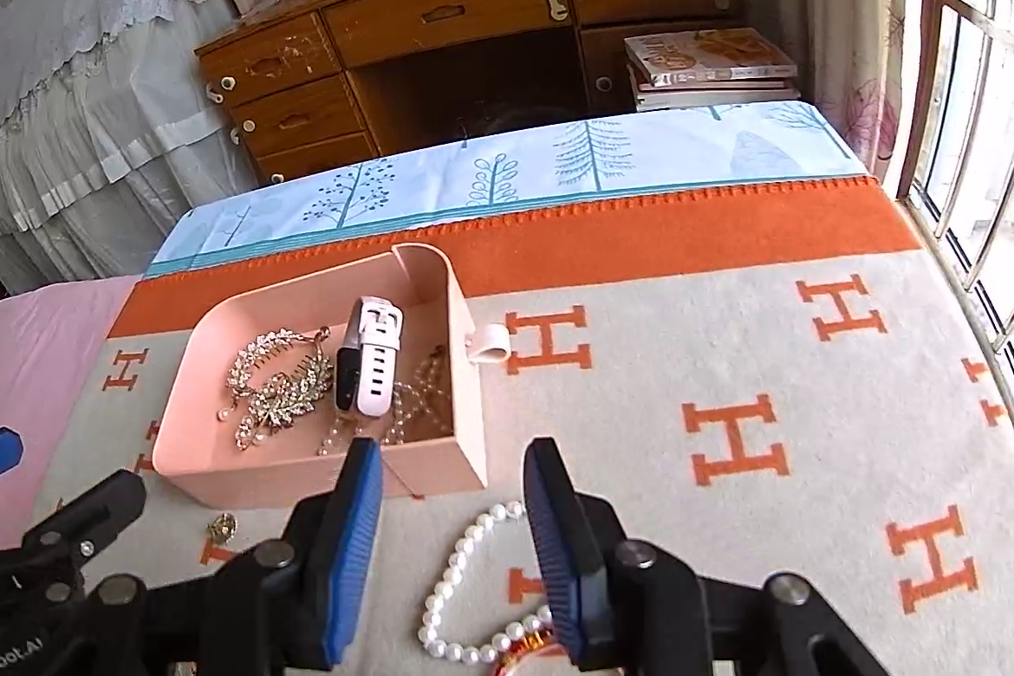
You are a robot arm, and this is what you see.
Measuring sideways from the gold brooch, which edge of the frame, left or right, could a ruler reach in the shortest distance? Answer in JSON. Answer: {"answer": "left"}
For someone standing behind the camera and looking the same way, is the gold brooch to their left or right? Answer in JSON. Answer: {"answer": "left"}
